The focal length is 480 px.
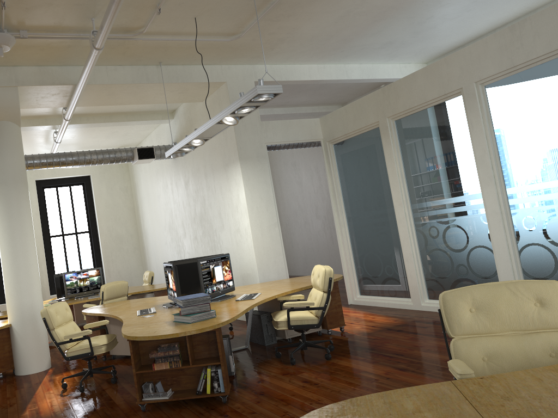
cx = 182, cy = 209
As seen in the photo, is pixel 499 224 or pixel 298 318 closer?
pixel 298 318

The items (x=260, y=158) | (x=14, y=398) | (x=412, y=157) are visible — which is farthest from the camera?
(x=260, y=158)

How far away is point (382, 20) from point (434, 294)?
4.21 metres

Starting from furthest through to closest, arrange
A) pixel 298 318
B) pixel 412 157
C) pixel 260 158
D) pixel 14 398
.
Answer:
pixel 260 158 > pixel 412 157 > pixel 14 398 > pixel 298 318

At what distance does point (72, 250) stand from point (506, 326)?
797 inches

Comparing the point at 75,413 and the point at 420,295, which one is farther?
the point at 420,295

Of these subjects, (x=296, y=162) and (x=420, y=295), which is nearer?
(x=420, y=295)

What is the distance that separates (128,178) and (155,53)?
752 cm

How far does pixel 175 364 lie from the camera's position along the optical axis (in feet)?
14.7

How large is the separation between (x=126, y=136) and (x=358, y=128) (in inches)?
244

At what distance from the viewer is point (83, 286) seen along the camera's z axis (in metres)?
9.91

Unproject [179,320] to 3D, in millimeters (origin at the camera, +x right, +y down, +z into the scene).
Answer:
(-35, 1117, 4821)

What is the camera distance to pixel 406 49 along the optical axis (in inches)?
352

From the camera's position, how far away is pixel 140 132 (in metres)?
12.1

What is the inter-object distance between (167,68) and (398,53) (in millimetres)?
4500

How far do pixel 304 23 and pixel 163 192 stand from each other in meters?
5.86

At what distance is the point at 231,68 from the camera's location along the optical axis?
8331 millimetres

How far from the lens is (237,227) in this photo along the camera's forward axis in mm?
8517

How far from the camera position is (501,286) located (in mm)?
2695

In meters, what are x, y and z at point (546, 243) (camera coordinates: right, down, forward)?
(4.15, 0.39, 5.51)

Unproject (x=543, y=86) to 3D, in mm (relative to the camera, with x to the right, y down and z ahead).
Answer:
(4000, -1361, 5353)

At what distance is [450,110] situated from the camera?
6.45 m

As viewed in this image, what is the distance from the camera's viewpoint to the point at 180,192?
1088 cm
